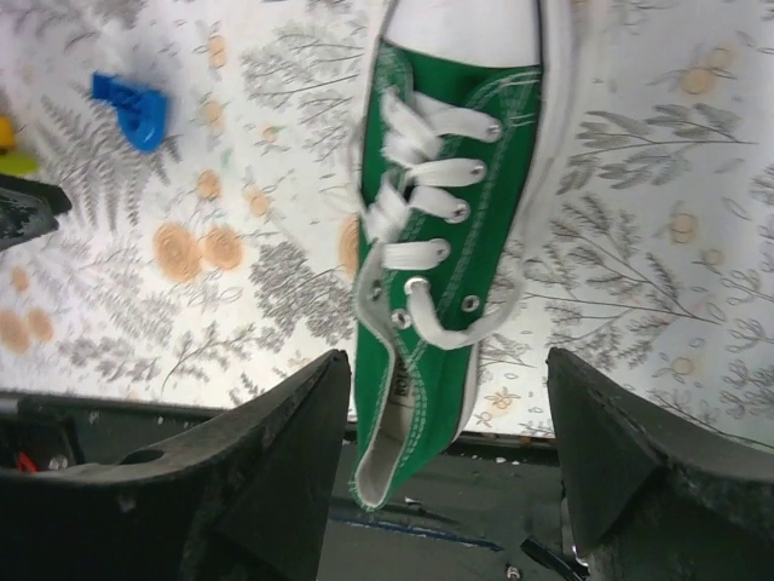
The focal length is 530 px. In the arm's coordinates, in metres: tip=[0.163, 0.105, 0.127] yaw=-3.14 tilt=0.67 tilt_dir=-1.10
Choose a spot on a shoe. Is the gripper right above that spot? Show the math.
Shoe: pixel (478, 72)
Spot straight below the gripper: (535, 263)
Offset right in the image: about -0.017 m
Offset up in the image: about 0.086 m
Image right, in the arm's axes = (cos(yaw), sin(yaw)) = (cos(-3.14), sin(-3.14)) = (-1.000, -0.002)
Image up, in the arm's axes = (-sin(yaw), cos(yaw)) = (0.002, -1.000)
Move = offset right * image right + offset up * image up = -0.017 * (-1.000, -0.002) + 0.086 * (0.002, -1.000) = (0.017, -0.086) m
New position = tip + move = (0.163, 0.105) + (0.017, -0.086) = (0.180, 0.019) m
Distance to move = sqrt(0.017^2 + (-0.086)^2) = 0.088 m
Lined up (within 0.02 m)? 0.088 >= 0.02, so no
